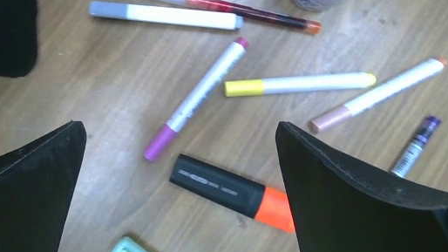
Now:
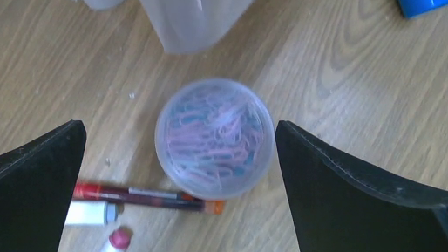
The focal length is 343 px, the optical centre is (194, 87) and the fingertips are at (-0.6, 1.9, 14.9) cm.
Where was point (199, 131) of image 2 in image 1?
out of view
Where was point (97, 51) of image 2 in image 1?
out of view
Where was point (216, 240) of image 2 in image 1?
[310, 53]
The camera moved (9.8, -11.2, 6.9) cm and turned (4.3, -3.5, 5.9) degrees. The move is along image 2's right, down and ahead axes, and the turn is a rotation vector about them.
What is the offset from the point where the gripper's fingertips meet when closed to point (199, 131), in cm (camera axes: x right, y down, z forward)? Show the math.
Match in image 1: out of view, so can't triangulate
Depth ≈ 17.6 cm
Right of the camera = (x - centre x) × depth / focal length = (199 - 194) × 17.6 / 343 = 0.3 cm
Down from the camera = (y - centre y) × depth / focal length = (131 - 87) × 17.6 / 343 = 2.3 cm
Offset = (right, down, depth) - fingertips = (0.3, 2.3, 17.6) - (-0.6, 1.9, 14.9) = (0.9, 0.4, 2.7) cm
Between the fingers? no
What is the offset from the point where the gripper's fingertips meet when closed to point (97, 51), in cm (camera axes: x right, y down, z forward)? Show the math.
Match in image 1: out of view, so can't triangulate
Depth ≈ 22.9 cm
Right of the camera = (x - centre x) × depth / focal length = (97 - 194) × 22.9 / 343 = -6.5 cm
Down from the camera = (y - centre y) × depth / focal length = (51 - 87) × 22.9 / 343 = -2.4 cm
Offset = (right, down, depth) - fingertips = (-6.5, -2.4, 22.9) - (-0.6, 1.9, 14.9) = (-5.9, -4.3, 8.0) cm
Between the fingers? no
